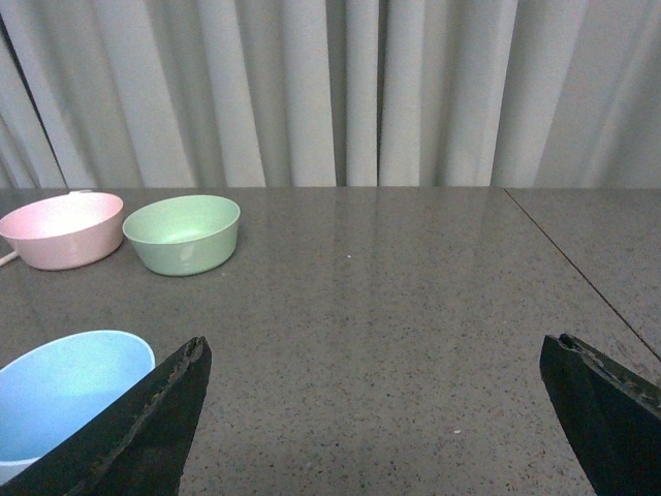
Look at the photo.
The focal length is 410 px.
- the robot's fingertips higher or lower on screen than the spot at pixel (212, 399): higher
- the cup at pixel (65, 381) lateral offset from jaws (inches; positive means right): -5.9
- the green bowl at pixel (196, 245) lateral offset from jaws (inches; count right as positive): -5.3
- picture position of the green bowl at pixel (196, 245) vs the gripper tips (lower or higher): higher
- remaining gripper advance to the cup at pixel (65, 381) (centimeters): 7.8
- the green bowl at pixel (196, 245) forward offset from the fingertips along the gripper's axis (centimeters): 26.3
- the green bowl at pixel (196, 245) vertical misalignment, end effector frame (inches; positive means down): 4.7
